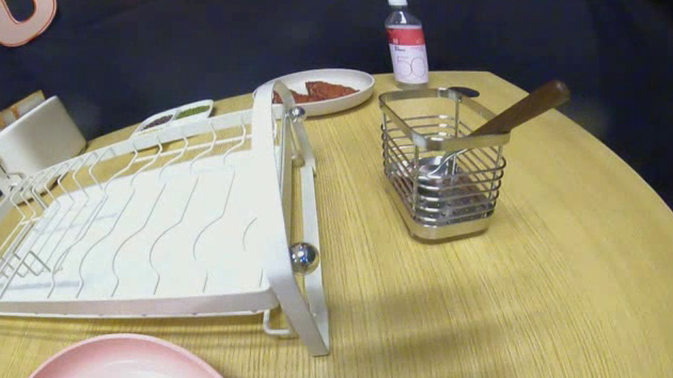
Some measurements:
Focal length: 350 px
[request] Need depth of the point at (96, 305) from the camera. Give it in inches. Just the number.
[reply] 6
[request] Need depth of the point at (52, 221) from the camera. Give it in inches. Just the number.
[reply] 13
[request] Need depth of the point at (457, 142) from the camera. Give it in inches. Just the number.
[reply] 8
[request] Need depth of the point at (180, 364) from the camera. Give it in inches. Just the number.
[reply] 6
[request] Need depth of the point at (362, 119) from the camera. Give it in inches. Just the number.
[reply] 19
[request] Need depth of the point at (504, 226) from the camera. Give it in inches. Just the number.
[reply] 10
